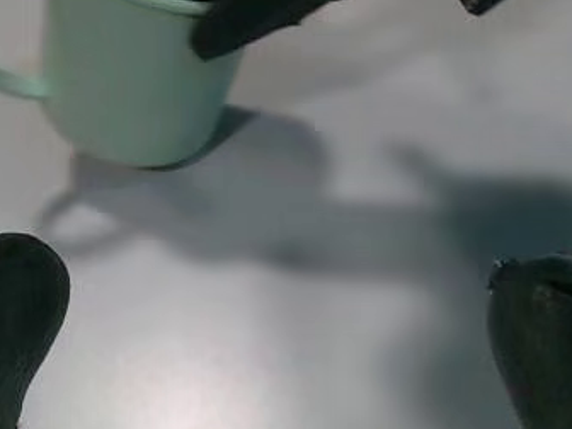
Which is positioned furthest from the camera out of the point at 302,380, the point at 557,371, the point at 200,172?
the point at 200,172

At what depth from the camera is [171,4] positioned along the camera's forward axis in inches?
8.81

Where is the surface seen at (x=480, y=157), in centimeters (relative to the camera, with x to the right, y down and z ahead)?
(7.8, -2.3, 28.8)

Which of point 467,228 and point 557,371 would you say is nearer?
point 557,371

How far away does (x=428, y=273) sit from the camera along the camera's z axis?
254mm

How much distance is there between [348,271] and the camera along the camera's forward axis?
254 millimetres

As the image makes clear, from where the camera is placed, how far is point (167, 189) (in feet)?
0.913

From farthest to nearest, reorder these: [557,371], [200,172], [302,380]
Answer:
[200,172] → [302,380] → [557,371]

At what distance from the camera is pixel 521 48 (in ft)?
1.069

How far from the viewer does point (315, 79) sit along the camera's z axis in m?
0.317

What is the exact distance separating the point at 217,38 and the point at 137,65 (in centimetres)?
3.3

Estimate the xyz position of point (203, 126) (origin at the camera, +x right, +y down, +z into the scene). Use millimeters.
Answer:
(-34, -36, 282)

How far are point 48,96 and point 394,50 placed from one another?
0.521 ft

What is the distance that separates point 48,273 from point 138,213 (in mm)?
178

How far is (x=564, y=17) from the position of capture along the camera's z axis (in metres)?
0.337

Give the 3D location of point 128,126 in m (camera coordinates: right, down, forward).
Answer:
(-0.061, -0.034, 0.263)

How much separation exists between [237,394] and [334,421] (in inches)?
1.27

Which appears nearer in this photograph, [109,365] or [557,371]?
[557,371]

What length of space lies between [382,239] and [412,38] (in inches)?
4.61

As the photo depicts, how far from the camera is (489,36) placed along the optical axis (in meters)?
0.331

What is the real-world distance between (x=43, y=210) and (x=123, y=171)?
0.121ft

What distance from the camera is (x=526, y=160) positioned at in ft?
0.943

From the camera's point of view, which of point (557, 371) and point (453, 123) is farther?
point (453, 123)
